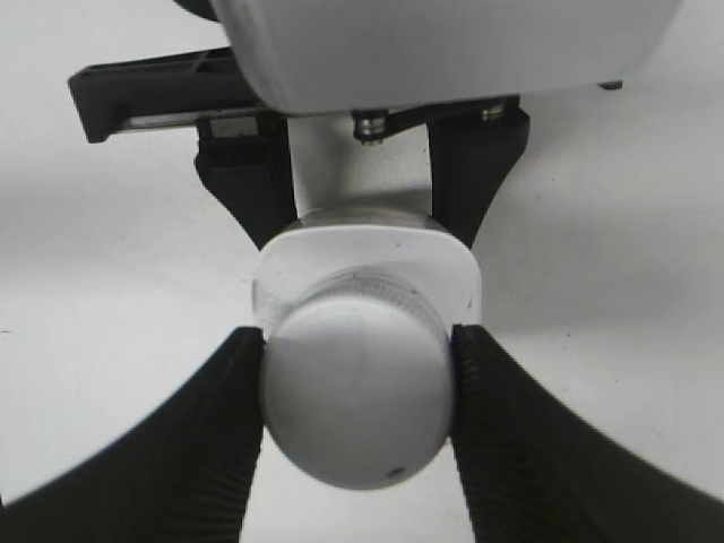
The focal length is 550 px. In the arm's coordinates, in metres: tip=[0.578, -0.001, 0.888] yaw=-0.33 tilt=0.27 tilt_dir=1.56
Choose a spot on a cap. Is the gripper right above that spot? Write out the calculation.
Cap: pixel (356, 420)
Going straight down, the gripper lands at: (359, 367)
Error right in the image ≈ 0.001 m
Error up in the image ≈ 0.000 m
Image right, in the arm's axes = (cos(yaw), sin(yaw)) = (cos(-0.33), sin(-0.33)) = (0.946, -0.324)
Image up, in the arm's axes = (-sin(yaw), cos(yaw)) = (0.324, 0.946)
Move = error right · image right + error up · image up = 0.001 · (0.946, -0.324) + 0.000 · (0.324, 0.946) = (0.001, 0.000) m
Target = tip + move = (0.578, -0.001) + (0.001, 0.000) = (0.579, -0.001) m
Distance to move = √(0.001² + 0.000²) = 0.001 m
Lined up (within 0.02 m)? 0.001 < 0.02, so yes
